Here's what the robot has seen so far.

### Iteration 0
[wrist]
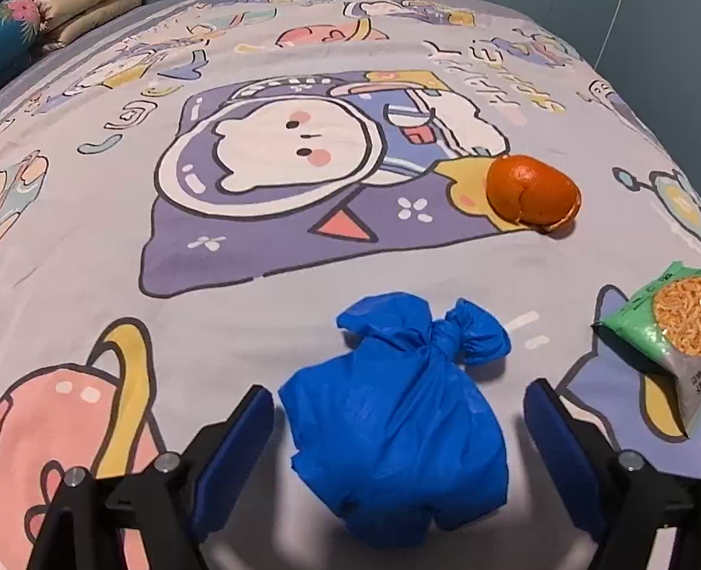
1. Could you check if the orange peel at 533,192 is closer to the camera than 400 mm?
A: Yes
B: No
A
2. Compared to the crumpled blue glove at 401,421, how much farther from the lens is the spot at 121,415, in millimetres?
28 mm.

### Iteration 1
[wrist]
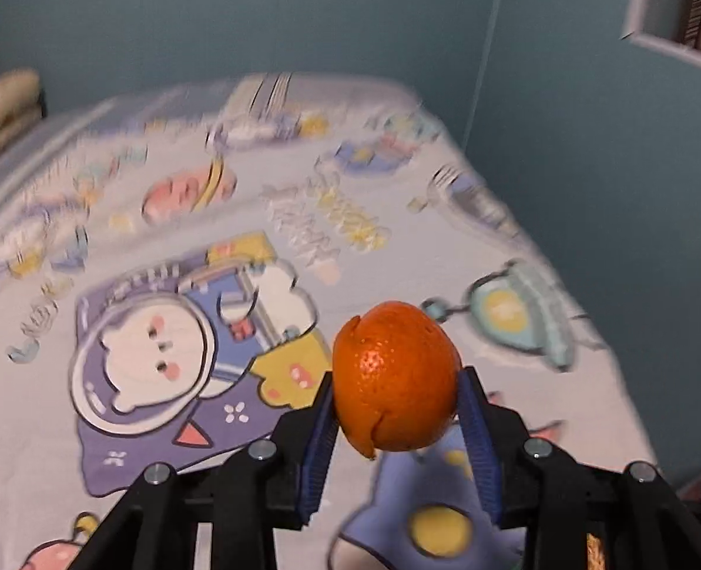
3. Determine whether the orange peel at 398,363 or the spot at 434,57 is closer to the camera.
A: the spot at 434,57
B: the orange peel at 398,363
B

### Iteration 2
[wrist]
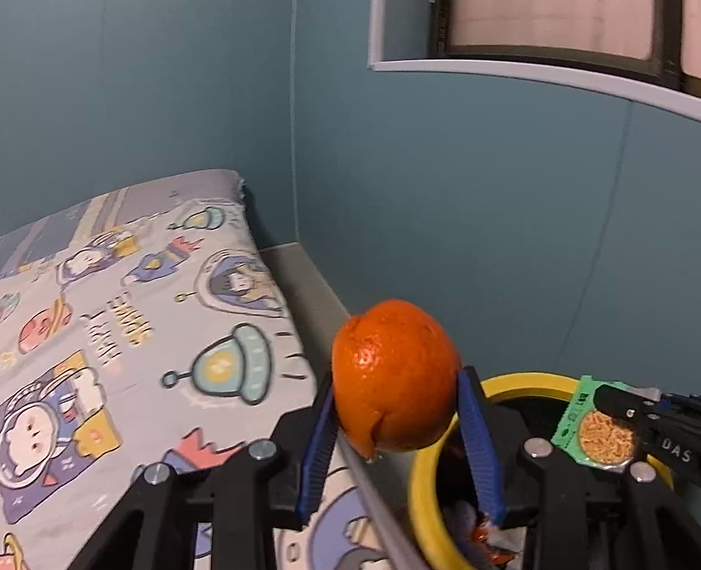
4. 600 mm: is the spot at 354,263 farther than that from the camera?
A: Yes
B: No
A
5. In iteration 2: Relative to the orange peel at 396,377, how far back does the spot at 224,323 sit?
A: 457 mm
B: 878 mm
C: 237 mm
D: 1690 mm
A
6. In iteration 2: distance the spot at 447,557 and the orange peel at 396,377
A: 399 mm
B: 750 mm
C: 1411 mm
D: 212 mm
D
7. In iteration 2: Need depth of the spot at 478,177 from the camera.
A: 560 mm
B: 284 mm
A
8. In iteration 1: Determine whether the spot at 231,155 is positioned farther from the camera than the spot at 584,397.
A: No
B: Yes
B
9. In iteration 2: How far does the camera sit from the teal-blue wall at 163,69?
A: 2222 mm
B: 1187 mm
B
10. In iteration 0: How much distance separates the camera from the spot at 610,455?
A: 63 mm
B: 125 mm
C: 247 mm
A
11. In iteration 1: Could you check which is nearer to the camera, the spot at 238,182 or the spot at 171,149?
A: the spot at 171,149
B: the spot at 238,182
B
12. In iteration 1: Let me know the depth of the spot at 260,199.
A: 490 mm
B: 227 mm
A
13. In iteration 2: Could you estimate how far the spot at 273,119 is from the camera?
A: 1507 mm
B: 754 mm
A
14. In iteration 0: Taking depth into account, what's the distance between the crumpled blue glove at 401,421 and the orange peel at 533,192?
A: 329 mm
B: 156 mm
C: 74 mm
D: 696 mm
B
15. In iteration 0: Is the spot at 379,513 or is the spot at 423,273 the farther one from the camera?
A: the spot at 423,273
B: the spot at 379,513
A
